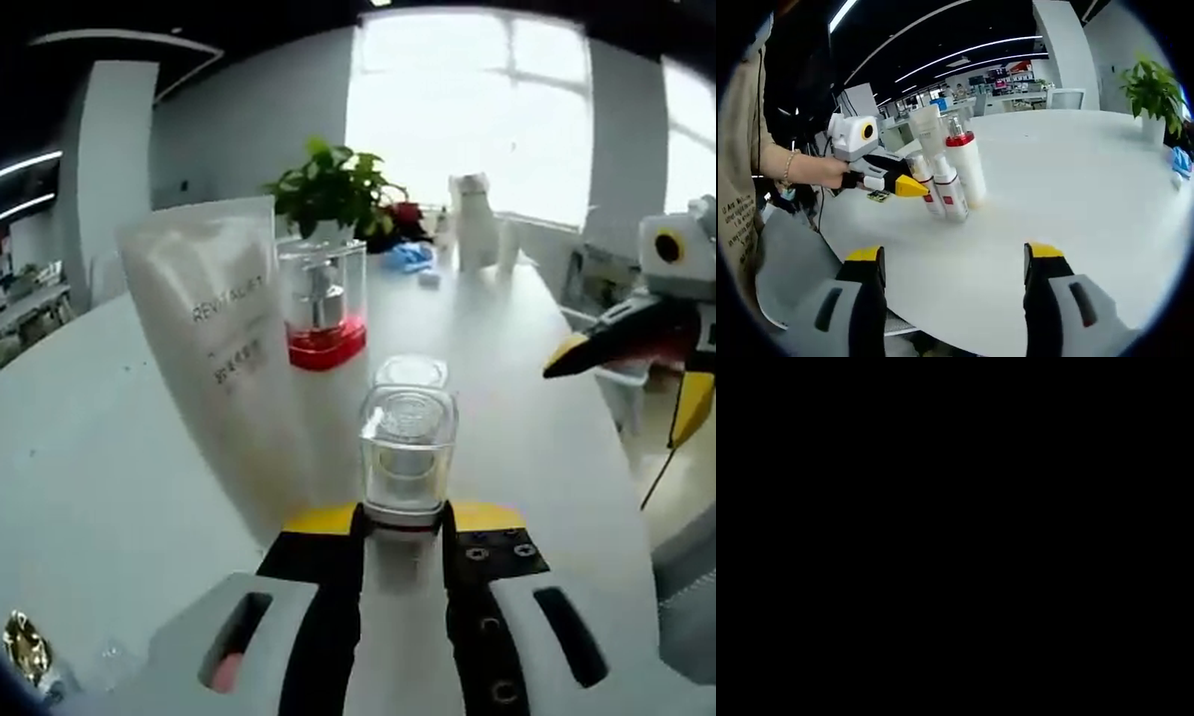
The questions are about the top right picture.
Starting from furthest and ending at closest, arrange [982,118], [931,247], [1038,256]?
[982,118], [931,247], [1038,256]

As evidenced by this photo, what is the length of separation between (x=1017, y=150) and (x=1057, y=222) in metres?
0.288

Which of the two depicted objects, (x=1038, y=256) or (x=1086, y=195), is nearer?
(x=1038, y=256)

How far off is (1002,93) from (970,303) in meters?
5.215

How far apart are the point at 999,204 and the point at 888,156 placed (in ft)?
0.691

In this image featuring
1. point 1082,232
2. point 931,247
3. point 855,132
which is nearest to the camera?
point 1082,232

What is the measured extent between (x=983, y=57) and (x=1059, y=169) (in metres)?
5.908

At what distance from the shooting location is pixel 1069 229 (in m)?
0.167

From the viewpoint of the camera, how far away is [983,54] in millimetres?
4183

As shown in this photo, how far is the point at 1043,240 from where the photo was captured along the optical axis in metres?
0.173

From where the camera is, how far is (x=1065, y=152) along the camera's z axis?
0.340 m

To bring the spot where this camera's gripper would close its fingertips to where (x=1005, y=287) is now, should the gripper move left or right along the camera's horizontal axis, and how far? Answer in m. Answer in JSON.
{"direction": "right", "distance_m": 0.046}

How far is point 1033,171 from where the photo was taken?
1.040 feet

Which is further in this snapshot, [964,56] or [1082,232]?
[964,56]

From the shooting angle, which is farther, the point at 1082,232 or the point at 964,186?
the point at 964,186

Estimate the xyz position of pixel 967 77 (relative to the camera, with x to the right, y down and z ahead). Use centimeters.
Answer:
(48.9, -369.7, 488.8)

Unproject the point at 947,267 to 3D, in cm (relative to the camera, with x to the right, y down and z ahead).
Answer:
(-0.8, 12.0, 18.4)

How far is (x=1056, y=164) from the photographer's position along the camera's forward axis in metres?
0.310

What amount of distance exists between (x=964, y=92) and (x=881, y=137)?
3305 millimetres

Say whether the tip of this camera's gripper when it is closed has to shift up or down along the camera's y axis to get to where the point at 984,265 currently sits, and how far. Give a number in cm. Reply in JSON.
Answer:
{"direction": "down", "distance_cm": 5.5}

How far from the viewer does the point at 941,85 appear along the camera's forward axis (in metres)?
5.066

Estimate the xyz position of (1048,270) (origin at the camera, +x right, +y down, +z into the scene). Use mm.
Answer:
(53, 52, 65)

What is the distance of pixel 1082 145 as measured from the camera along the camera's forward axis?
339 millimetres

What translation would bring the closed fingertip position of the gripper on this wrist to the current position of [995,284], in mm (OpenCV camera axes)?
(37, 67, 18)

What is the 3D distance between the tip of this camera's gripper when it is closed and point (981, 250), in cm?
8.4

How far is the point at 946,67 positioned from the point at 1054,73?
3941mm

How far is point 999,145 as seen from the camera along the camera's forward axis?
496 mm
